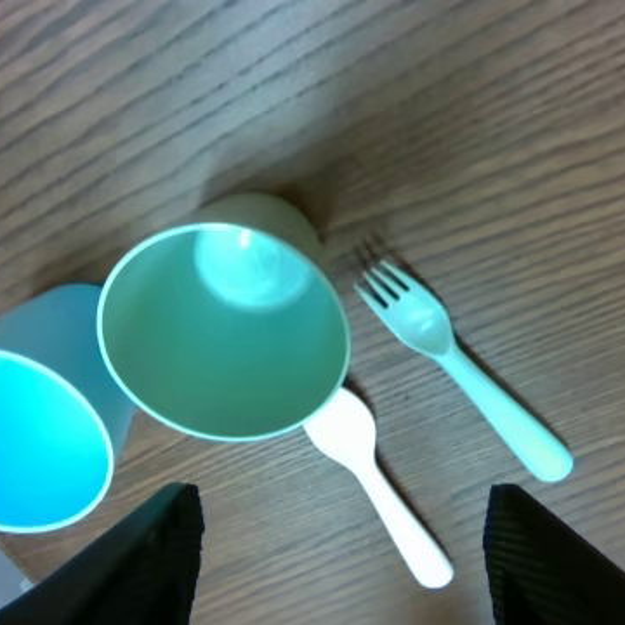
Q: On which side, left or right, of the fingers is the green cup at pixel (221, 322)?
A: left
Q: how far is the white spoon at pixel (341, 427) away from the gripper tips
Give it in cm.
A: ~18.1 centimeters
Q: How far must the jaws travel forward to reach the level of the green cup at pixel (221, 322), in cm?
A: ~14.8 centimeters
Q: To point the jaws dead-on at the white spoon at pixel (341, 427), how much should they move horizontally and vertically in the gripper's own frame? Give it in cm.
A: right by 0.3 centimeters, then down by 9.5 centimeters
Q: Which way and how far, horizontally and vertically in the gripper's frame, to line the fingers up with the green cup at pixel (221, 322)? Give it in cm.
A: left by 4.9 centimeters, then down by 3.5 centimeters
